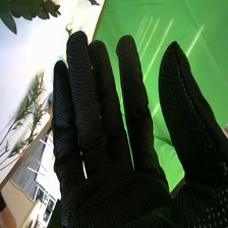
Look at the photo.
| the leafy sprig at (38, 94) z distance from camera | 26.8 cm |
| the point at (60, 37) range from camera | 27.0 cm |
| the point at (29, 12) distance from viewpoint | 16.7 cm |
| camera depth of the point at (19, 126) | 24.7 cm |
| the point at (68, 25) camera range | 28.8 cm |
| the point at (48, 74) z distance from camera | 28.0 cm |
